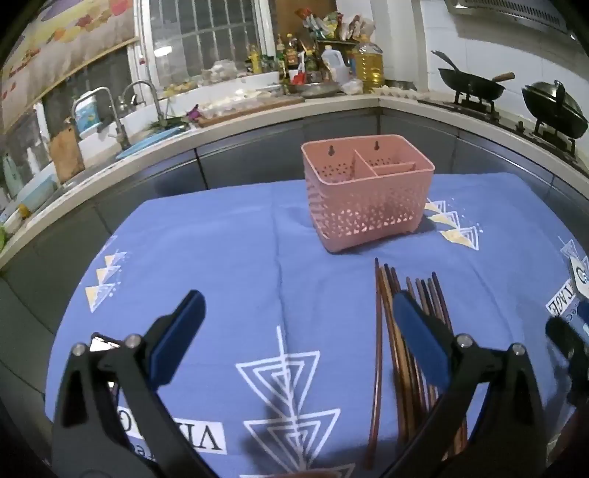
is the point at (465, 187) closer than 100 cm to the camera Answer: yes
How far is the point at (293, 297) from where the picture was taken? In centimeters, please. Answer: 25.0
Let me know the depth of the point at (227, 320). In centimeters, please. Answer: 23.3
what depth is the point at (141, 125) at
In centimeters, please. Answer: 82.4
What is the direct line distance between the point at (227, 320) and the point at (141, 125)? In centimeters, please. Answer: 109.9
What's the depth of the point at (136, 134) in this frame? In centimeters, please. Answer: 80.8
